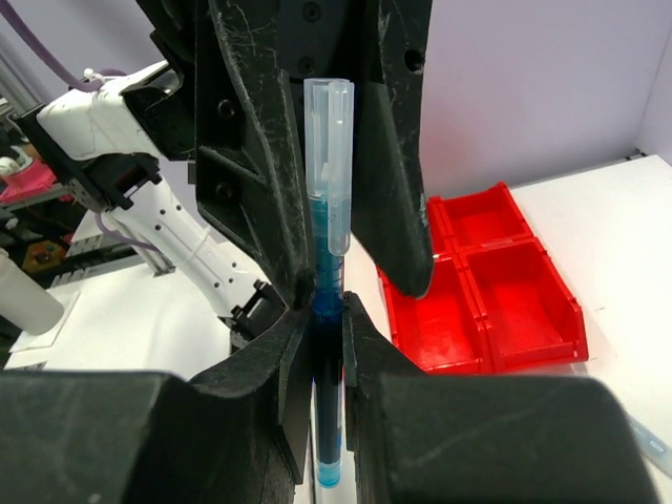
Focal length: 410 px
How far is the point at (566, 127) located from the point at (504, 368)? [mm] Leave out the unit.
509

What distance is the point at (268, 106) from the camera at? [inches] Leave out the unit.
4.6

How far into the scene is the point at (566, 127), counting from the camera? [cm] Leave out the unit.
78.2

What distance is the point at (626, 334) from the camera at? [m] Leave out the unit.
0.557

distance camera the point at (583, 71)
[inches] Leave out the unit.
28.1

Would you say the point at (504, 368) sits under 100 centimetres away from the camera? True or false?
true

